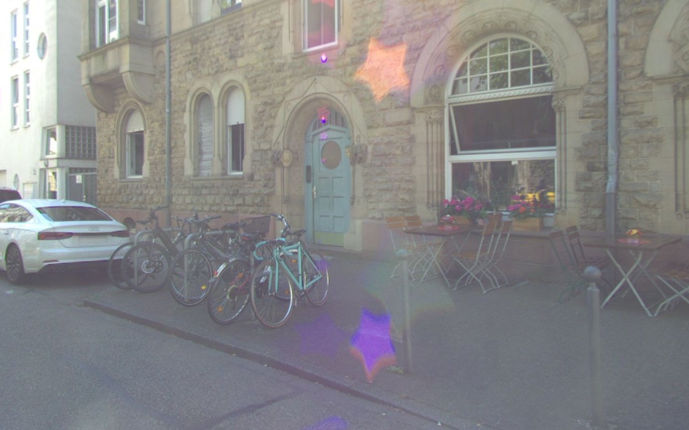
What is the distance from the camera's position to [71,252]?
8.31m

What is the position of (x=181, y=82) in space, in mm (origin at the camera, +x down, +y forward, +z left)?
(-3332, 13274, 4238)

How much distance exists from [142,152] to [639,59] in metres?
14.6

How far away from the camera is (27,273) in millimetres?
8123

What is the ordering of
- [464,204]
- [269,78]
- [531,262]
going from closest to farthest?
[531,262] → [464,204] → [269,78]

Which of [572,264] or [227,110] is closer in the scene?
[572,264]

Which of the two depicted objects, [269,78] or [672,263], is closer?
[672,263]

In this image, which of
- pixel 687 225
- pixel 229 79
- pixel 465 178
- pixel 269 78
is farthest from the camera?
pixel 229 79

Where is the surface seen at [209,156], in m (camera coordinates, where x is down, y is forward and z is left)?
(-1.42, 12.95, 3.37)

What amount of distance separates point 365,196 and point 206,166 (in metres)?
5.26

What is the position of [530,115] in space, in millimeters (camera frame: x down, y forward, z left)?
(-2492, 13629, -4752)

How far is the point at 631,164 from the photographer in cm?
685

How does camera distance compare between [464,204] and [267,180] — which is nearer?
[464,204]

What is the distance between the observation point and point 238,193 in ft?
39.1

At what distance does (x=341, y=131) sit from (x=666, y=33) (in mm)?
5636

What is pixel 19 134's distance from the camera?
2097 centimetres

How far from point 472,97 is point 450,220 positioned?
7.12 ft

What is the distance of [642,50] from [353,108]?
4.69m

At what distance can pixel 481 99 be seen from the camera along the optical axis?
842cm

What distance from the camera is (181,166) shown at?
527 inches

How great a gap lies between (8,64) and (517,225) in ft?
75.1

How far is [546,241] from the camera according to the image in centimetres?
754

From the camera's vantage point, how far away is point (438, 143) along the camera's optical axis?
8.70 m
